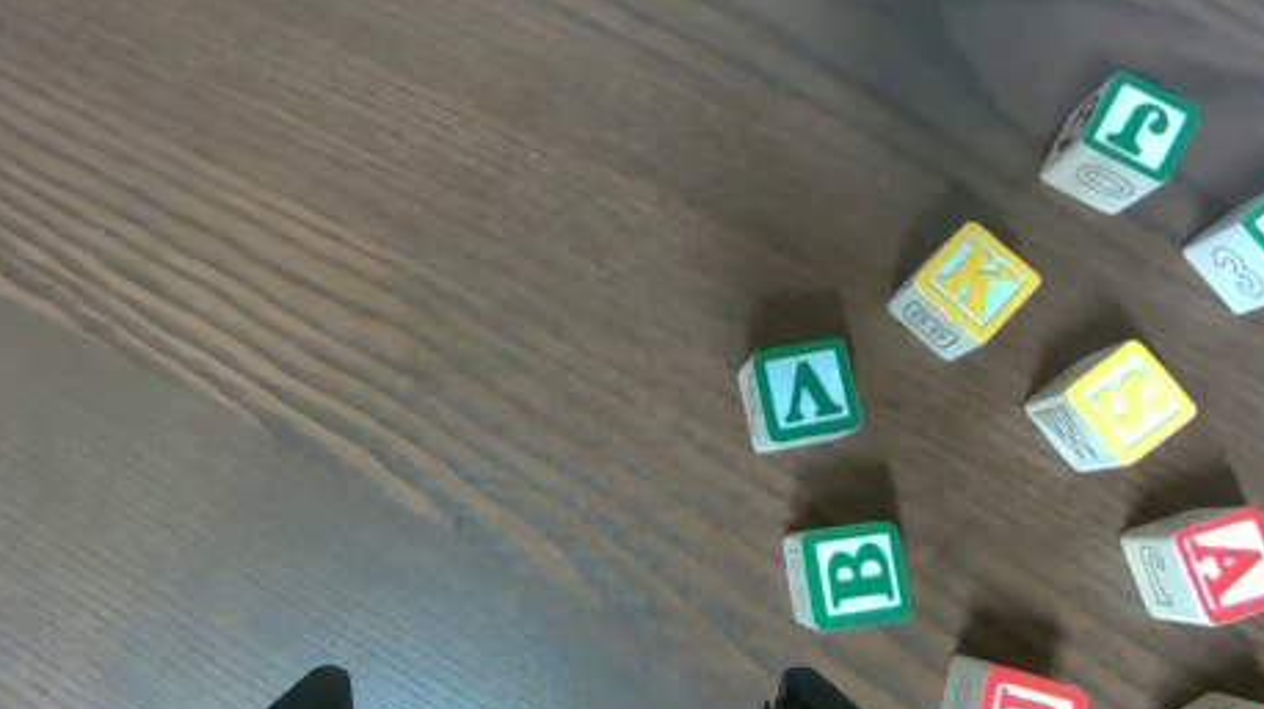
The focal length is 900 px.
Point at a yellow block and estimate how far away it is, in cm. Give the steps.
Position in the image: (1132, 401)
Endpoints: (1100, 364), (1164, 440)
Size in pixels = √((1164 - 1100)² + (440 - 364)²) = 99 px
Actual size ≈ 3.0 cm
Depth = focal length × actual size / size in pixels = 900 × 3.0 / 99 = 27.3 cm
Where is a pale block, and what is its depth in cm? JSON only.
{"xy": [1113, 158], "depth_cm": 29.0}
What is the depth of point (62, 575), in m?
0.320
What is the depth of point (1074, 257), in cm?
31.6
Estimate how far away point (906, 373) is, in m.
0.313
